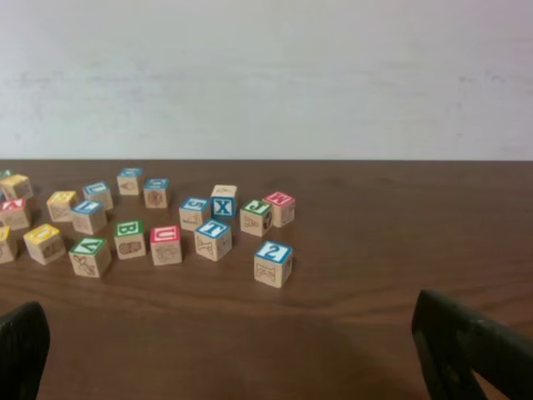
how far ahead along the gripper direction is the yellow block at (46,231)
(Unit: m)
0.277m.

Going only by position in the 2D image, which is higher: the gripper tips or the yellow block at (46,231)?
The yellow block at (46,231).

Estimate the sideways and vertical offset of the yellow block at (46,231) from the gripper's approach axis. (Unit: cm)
Left 19.9cm / down 13.0cm.

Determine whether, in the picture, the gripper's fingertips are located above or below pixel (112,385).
Above.

